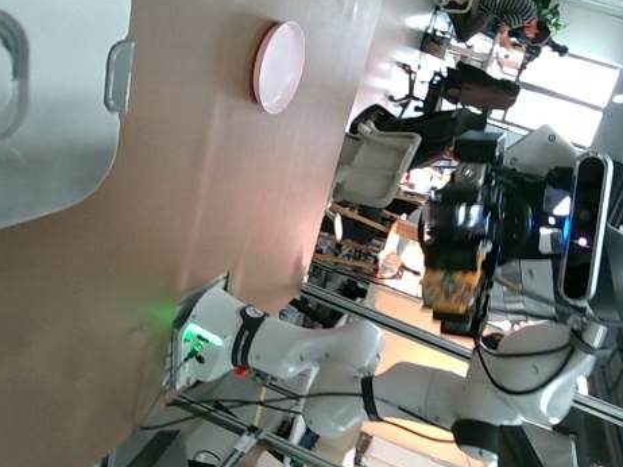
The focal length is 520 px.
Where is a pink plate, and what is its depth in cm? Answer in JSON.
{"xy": [279, 65], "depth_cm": 105.9}
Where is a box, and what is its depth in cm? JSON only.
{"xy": [24, 70], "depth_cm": 37.9}
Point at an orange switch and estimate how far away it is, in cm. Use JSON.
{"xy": [453, 293], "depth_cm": 36.4}
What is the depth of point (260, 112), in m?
1.079
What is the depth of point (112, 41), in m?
0.446
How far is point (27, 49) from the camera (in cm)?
37.5
